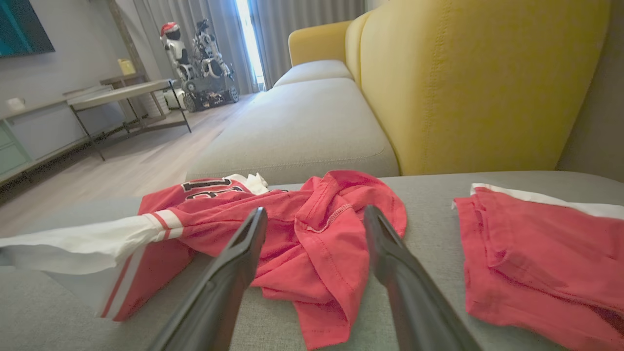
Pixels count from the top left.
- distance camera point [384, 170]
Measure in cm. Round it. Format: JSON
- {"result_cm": 57}
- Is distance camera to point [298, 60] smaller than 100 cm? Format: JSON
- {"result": false}
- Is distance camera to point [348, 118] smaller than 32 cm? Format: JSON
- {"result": false}
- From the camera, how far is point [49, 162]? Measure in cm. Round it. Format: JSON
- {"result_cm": 201}
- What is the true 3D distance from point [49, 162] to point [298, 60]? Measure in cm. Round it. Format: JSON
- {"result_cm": 253}
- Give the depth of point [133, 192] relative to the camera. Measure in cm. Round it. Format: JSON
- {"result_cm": 134}
